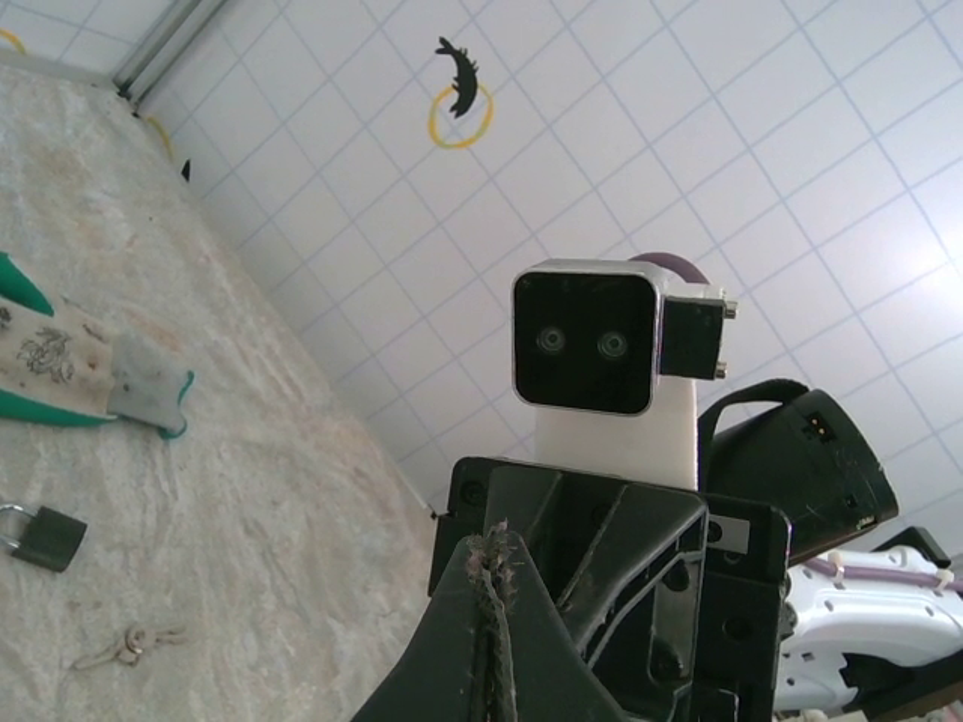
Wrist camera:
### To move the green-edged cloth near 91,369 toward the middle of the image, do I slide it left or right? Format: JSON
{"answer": "right"}

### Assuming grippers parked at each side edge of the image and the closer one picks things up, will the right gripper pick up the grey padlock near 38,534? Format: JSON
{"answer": "no"}

